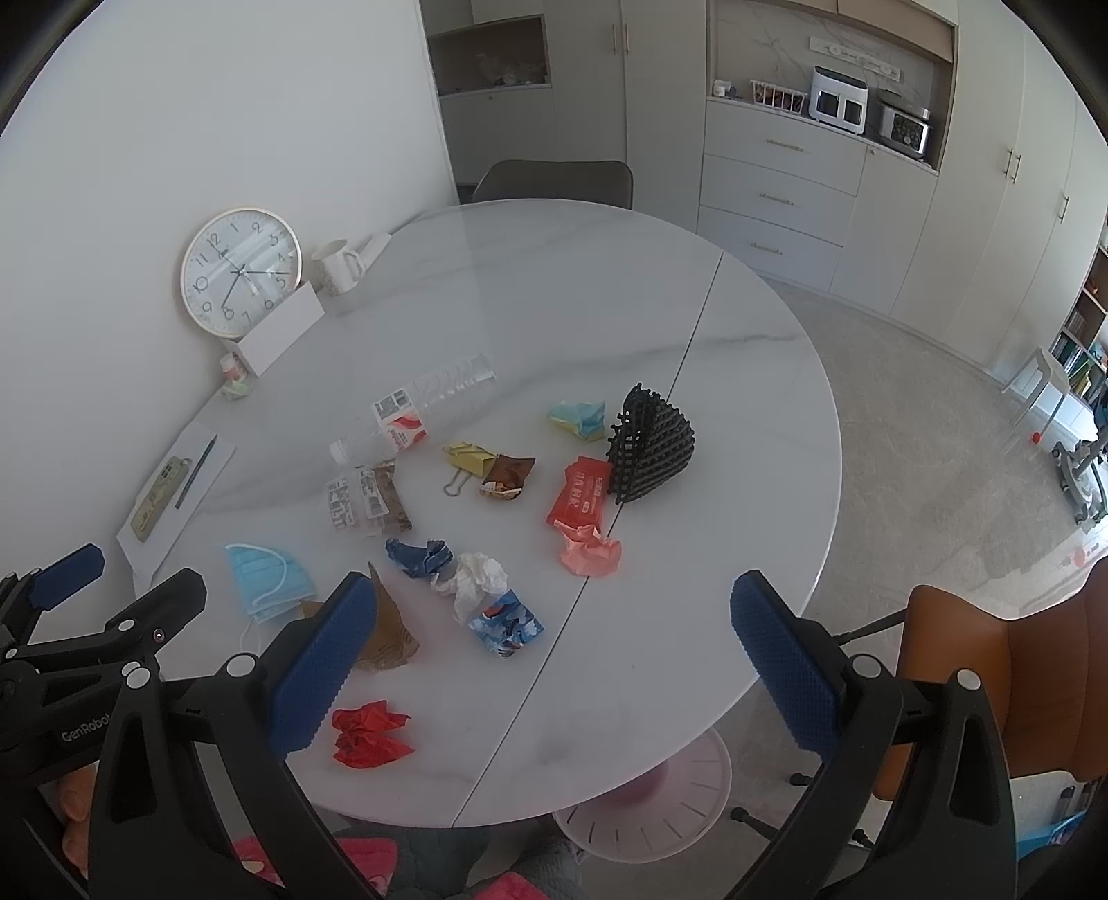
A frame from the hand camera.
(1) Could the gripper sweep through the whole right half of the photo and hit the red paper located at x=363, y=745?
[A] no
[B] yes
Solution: [A]
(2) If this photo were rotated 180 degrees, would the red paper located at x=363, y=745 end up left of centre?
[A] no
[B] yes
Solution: [A]
